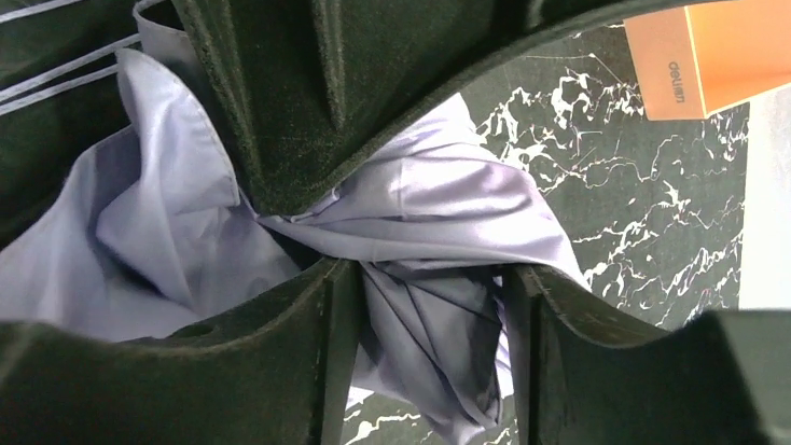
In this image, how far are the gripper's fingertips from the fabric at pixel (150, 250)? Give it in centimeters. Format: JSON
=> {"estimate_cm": 7.6}
